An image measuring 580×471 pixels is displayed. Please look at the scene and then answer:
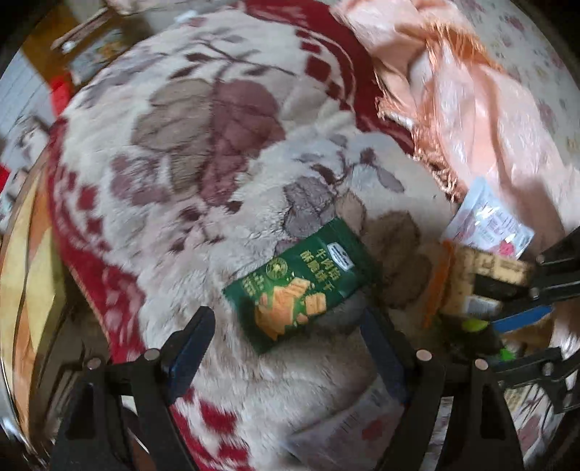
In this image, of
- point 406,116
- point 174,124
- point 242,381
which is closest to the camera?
point 242,381

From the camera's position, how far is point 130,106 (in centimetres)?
14.4

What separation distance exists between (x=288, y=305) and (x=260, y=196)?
0.281ft

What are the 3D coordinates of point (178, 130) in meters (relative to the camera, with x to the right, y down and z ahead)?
(-0.096, -0.106, 0.160)

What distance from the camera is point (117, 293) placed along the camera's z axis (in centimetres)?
17.9

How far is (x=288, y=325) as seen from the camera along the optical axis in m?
0.133

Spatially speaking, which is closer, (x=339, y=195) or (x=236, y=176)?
(x=339, y=195)

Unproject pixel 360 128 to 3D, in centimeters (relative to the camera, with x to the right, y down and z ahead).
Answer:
(8.5, -14.2, 22.3)

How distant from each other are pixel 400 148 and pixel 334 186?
0.096 meters

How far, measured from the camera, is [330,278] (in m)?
0.138

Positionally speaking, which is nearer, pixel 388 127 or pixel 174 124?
pixel 174 124

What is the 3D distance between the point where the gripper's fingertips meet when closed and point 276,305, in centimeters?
0.9

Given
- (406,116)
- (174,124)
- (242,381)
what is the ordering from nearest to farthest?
(242,381) → (174,124) → (406,116)

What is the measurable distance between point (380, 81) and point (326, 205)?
214mm

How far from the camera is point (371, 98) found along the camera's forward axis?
0.734 feet

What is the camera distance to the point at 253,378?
0.128m

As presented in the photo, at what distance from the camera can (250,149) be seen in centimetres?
19.7

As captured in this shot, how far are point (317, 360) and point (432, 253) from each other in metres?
0.115

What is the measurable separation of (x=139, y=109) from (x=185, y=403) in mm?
259

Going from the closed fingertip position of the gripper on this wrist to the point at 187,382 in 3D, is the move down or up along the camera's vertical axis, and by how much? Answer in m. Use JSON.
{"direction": "down", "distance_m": 0.017}

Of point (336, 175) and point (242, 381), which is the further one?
point (336, 175)

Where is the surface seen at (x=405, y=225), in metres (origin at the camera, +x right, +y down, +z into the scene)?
(0.093, -0.019, 0.158)

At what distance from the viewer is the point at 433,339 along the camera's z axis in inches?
4.71

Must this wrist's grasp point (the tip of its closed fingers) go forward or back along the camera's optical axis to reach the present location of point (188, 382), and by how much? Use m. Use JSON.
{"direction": "back", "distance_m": 0.060}

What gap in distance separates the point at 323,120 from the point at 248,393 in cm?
26.4

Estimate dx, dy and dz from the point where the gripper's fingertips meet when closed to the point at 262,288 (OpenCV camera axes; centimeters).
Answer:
(-1.5, -1.0, 1.1)

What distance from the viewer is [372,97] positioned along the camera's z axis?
0.224 m
